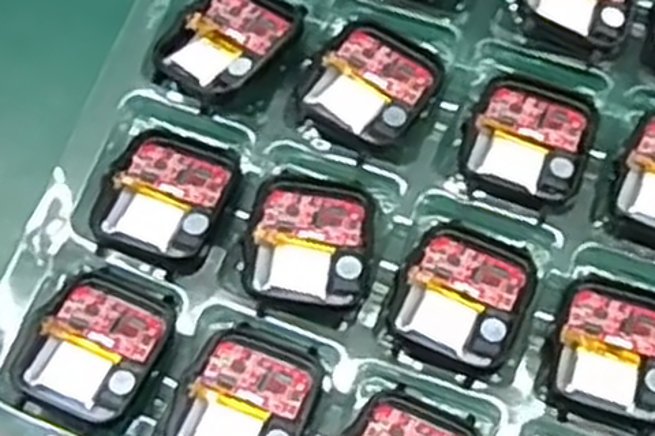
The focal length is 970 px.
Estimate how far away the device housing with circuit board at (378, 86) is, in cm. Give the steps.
Edge pixels: (314, 63), (418, 119)
True size ≈ 3.7 cm
Size in the image = √((418 − 314)² + (119 − 63)²) = 118 px
Distance from the camera = focal length × true size / size in the image = 970 × 3.7 / 118 = 30.4 cm
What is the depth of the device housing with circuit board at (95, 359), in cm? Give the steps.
Edge pixels: (125, 286), (66, 415)
True size ≈ 4.2 cm
Size in the image = √((125 − 66)² + (415 − 286)²) = 142 px
Distance from the camera = focal length × true size / size in the image = 970 × 4.2 / 142 = 28.7 cm
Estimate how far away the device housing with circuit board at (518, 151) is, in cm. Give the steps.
Edge pixels: (465, 128), (583, 166)
True size ≈ 3.8 cm
Size in the image = √((583 − 465)² + (166 − 128)²) = 124 px
Distance from the camera = focal length × true size / size in the image = 970 × 3.8 / 124 = 29.7 cm
